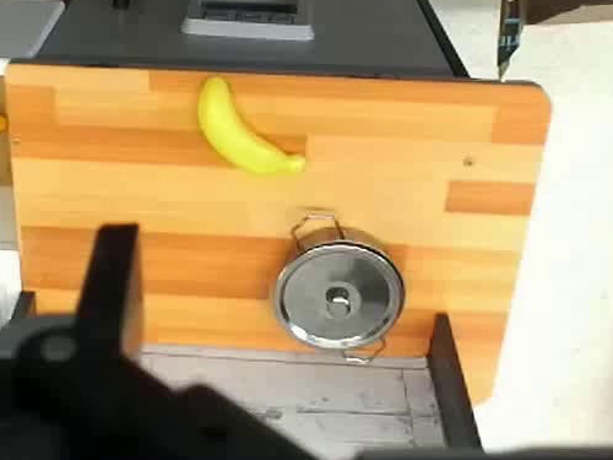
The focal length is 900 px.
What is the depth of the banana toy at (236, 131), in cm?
64.4
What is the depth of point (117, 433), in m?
0.09
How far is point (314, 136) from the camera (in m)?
0.66
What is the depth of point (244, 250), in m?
0.71
